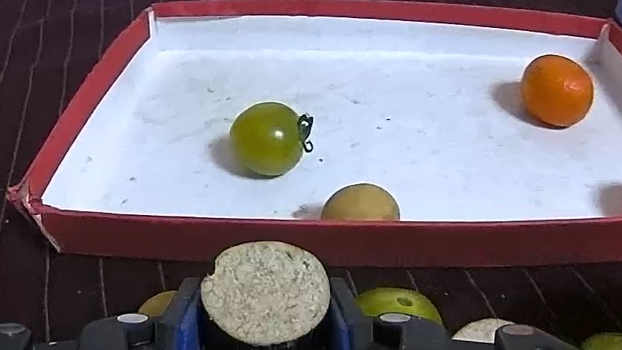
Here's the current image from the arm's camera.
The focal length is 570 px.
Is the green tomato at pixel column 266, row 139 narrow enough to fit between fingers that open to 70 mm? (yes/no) yes
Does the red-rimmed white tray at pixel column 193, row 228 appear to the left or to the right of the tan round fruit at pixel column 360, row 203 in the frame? left
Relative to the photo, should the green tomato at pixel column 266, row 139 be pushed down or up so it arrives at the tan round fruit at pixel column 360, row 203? down
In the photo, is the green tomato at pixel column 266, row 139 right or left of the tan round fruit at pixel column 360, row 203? left
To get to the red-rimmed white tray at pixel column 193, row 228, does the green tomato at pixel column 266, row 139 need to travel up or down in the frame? down
